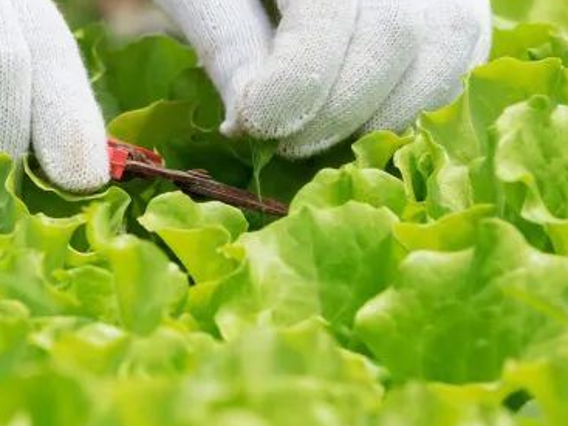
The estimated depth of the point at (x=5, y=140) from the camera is 1096 millimeters.
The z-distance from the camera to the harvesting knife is 1122 millimeters.
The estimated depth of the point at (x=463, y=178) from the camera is 1066 millimeters.
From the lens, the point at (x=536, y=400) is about 918 millimeters away.
